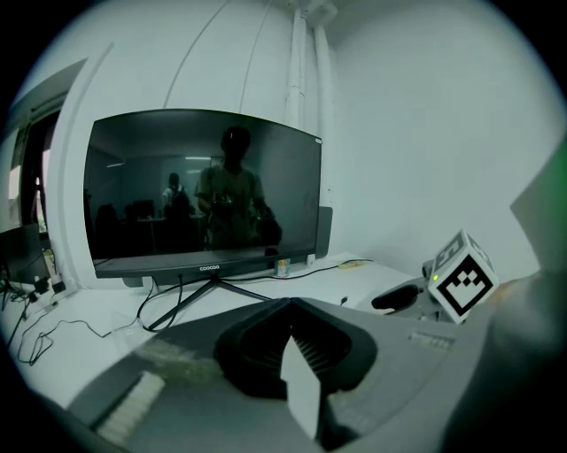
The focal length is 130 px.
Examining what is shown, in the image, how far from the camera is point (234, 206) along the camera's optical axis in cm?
27.7

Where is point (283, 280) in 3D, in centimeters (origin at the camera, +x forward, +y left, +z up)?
(43.0, 0.9, -17.4)

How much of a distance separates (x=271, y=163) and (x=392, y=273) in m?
0.629

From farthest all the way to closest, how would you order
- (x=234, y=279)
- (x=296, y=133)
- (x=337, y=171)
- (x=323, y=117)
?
(x=337, y=171) > (x=323, y=117) > (x=234, y=279) > (x=296, y=133)

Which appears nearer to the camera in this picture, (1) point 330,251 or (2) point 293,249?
(2) point 293,249

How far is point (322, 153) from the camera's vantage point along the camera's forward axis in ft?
1.912

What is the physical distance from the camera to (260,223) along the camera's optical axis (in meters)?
0.313

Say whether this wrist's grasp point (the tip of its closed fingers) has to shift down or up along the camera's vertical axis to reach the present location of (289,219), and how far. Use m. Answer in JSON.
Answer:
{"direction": "up", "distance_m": 0.078}

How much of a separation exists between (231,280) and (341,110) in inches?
43.00

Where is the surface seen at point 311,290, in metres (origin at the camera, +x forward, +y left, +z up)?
(0.384, -0.075, -0.188)

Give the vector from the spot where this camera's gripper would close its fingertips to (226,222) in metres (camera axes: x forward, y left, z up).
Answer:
(0.165, 0.139, 0.068)

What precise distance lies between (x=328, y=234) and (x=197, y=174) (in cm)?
53.1

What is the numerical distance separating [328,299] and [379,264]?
40.3cm

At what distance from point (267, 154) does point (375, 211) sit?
593 mm

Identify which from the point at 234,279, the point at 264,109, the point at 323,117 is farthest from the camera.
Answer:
the point at 323,117

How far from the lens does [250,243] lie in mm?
311

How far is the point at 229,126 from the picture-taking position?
23.3 centimetres

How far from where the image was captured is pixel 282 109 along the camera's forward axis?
500mm

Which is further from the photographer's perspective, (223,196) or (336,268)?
(336,268)

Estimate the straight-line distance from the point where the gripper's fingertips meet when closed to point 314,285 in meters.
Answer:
0.340

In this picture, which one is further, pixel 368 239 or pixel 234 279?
pixel 368 239

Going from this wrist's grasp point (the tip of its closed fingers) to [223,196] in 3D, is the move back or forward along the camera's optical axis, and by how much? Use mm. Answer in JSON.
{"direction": "forward", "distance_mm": 153}

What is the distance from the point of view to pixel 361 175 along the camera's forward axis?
65.0 centimetres

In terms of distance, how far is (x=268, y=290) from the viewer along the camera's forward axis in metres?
0.374

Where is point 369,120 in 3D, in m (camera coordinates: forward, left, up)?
(0.543, -0.456, 0.597)

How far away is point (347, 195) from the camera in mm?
730

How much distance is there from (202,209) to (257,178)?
0.137m
